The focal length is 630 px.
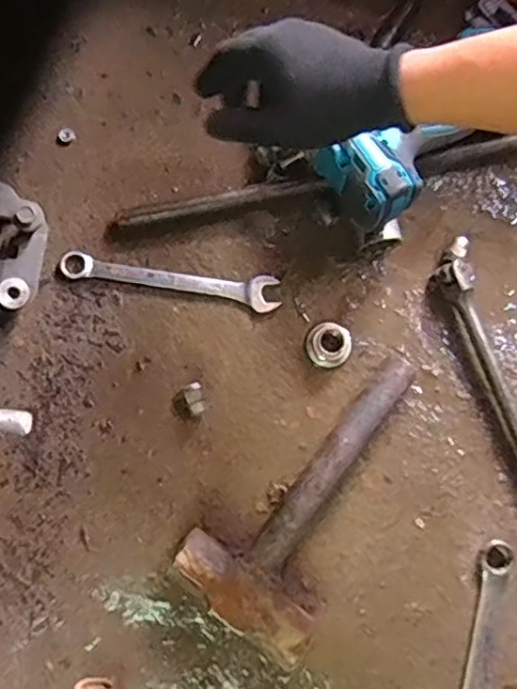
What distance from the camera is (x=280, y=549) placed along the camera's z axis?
1.721 ft

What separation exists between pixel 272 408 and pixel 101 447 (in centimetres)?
15.5

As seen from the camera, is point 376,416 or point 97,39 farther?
point 97,39

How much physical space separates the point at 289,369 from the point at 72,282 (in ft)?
0.714

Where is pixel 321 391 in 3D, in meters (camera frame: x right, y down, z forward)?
(0.058, 0.042, 0.582)

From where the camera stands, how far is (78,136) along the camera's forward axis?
1.989 ft

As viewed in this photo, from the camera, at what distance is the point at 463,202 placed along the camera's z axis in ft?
1.981

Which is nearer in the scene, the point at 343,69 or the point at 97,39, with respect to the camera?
the point at 343,69

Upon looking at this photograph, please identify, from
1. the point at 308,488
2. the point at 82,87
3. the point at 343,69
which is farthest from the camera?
the point at 82,87

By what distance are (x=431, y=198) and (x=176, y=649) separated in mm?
465

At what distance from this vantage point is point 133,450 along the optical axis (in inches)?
22.32

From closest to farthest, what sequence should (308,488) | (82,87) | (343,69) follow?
(343,69), (308,488), (82,87)

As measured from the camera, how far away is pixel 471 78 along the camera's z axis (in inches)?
13.55

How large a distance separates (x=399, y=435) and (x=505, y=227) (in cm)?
22.9

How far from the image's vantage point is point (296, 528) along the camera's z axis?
52.8 centimetres

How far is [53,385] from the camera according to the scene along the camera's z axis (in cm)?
57.2

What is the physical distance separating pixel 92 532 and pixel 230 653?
153 millimetres

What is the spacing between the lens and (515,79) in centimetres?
33.1

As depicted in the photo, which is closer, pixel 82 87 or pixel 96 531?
pixel 96 531

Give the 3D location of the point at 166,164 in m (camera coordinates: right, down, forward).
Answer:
(-0.091, -0.178, 0.606)

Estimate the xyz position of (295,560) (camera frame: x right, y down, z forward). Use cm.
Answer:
(3.2, 18.4, 55.7)

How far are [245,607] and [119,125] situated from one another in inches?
17.87

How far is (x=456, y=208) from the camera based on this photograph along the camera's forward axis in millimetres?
602
